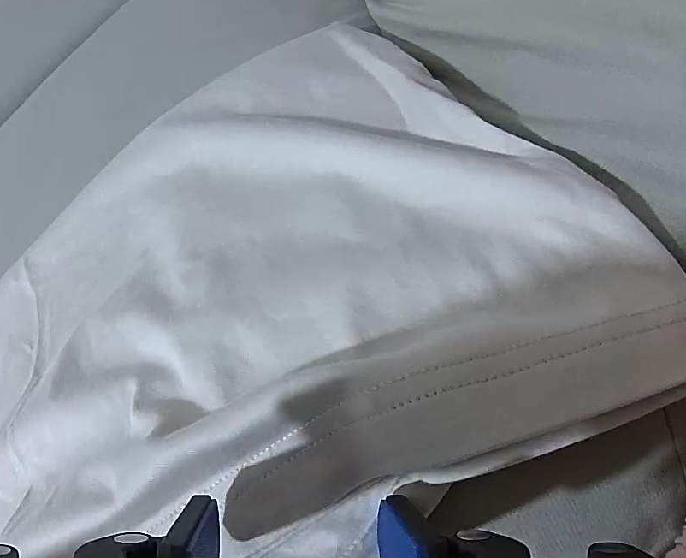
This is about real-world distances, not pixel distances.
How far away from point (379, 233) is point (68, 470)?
140 millimetres

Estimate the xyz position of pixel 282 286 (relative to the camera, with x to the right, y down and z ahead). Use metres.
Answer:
(-0.019, 0.002, 0.204)

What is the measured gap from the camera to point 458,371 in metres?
0.159

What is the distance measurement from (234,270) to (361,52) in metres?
0.129

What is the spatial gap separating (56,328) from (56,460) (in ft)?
0.310

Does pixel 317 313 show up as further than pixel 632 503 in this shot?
Yes

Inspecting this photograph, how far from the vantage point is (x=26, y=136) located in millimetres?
531

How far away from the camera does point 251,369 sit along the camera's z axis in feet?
0.614

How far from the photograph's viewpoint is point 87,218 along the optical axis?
0.322 m

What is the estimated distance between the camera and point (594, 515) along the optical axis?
0.491 ft

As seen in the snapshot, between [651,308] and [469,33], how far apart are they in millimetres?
157

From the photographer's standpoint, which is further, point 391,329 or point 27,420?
point 27,420

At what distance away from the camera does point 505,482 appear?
0.542 ft

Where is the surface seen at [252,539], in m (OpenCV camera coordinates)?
(-0.025, 0.072, 0.164)

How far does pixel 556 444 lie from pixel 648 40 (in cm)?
14.1

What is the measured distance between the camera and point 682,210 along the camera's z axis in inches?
6.87

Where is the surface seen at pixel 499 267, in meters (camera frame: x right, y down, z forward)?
(0.045, -0.004, 0.177)

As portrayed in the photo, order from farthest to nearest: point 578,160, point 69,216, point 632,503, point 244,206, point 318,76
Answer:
point 69,216 → point 318,76 → point 244,206 → point 578,160 → point 632,503

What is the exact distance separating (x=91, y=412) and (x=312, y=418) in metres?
0.100

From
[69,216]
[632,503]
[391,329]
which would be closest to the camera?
[632,503]

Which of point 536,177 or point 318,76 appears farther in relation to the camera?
point 318,76

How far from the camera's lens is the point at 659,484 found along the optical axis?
0.147m

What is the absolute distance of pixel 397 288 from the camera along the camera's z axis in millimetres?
186
